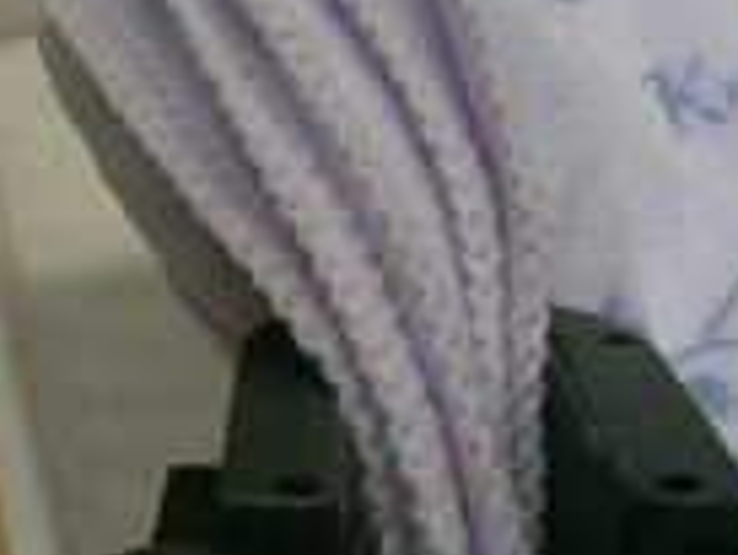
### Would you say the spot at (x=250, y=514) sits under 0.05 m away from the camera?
nope

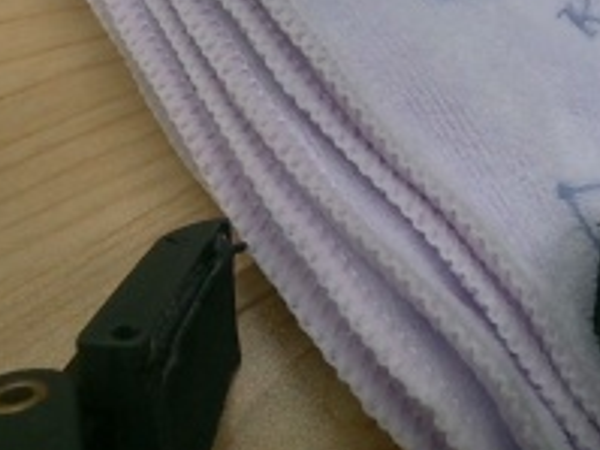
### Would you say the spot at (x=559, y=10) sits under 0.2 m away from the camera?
yep

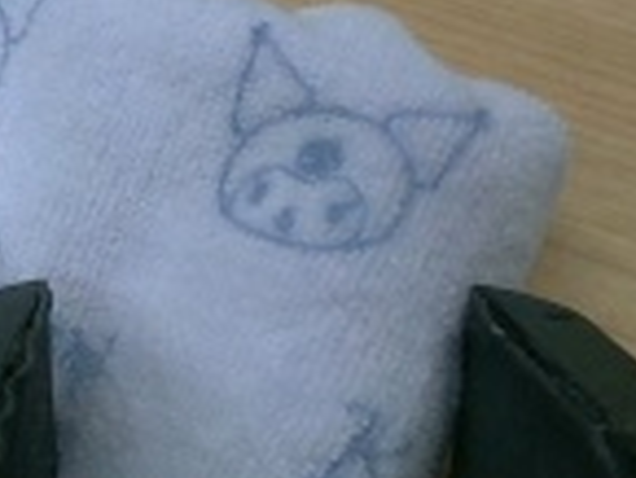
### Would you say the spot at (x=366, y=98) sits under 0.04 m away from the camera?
nope

